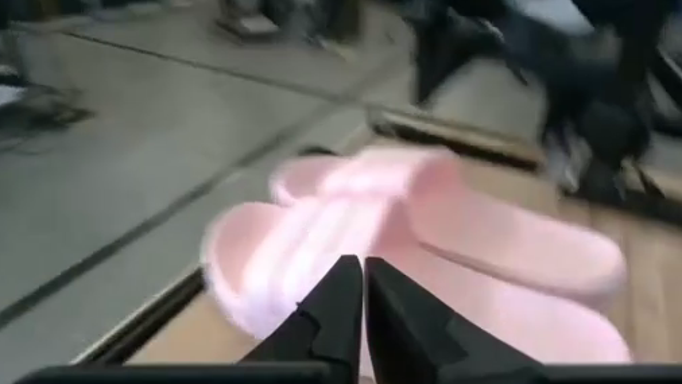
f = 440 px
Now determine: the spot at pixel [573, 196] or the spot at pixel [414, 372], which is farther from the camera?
the spot at pixel [573, 196]
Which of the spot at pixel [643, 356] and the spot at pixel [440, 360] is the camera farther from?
the spot at pixel [643, 356]
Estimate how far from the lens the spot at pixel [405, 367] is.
70 millimeters
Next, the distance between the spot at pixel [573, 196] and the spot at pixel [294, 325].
704 millimeters
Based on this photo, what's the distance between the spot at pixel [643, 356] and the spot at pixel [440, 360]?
548 millimeters
